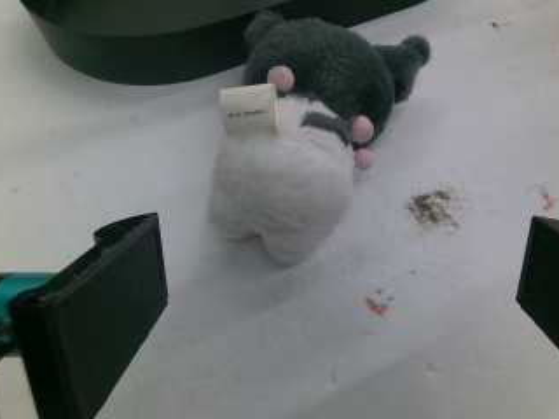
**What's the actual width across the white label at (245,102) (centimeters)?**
About 1.7cm across.

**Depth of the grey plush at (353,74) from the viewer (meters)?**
It's about 0.143m away.

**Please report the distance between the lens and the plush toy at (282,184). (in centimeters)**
Close to 11.4cm.

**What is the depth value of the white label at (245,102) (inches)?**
Roughly 4.5in from the viewpoint.

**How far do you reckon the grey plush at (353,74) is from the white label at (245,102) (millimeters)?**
Around 50mm, point to point.

